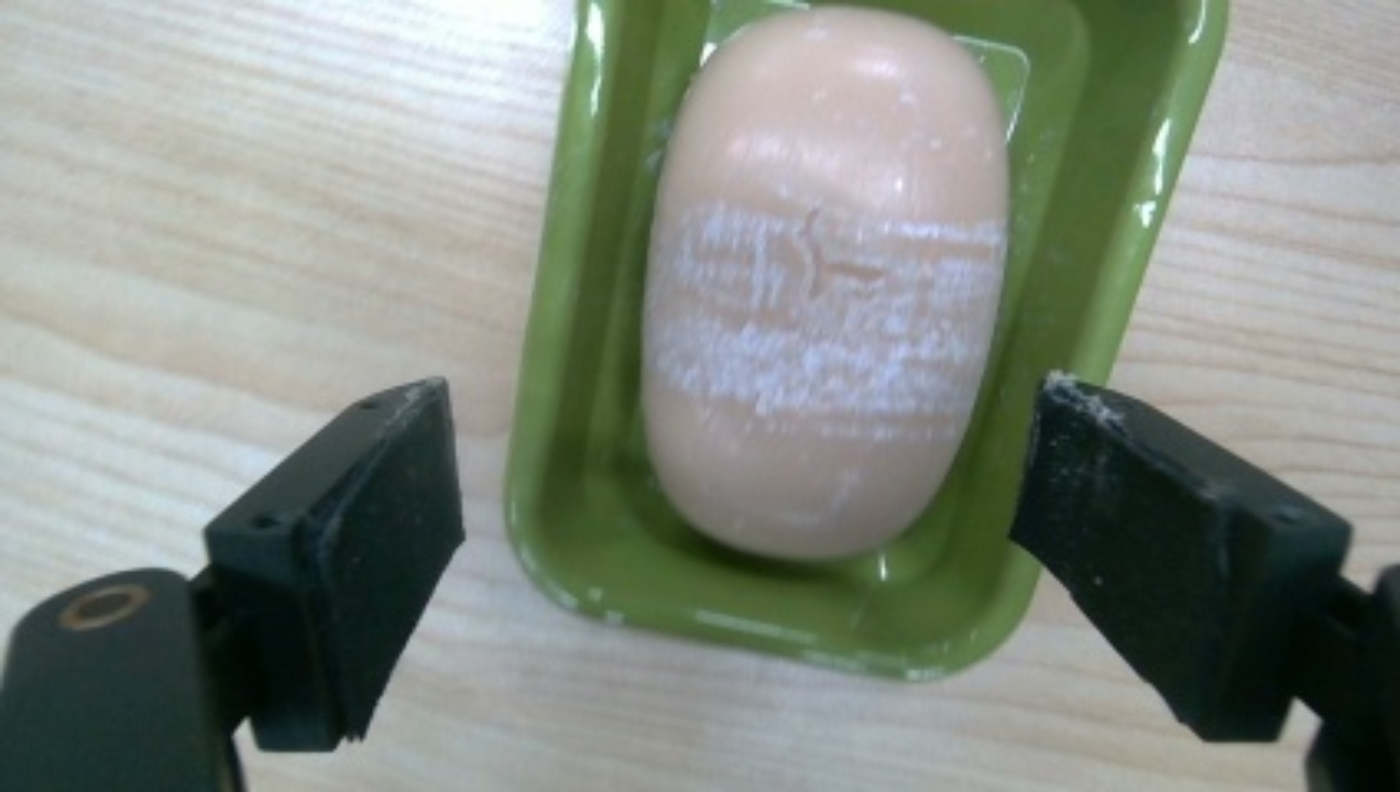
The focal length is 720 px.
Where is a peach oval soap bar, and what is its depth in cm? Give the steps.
Pixel: (827, 282)
Opposite edges: (647, 261), (994, 305)
Apparent span = sqrt((994 - 647)^2 + (305 - 261)^2) = 350 px
Physical span: about 5.5 cm
Distance from the camera = focal length * physical span / apparent span = 720 * 5.5 / 350 = 11.3 cm
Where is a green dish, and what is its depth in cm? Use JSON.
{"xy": [569, 381], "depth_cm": 12.2}
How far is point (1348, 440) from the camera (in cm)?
14.9
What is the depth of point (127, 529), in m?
0.165
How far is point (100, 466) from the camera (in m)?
0.162
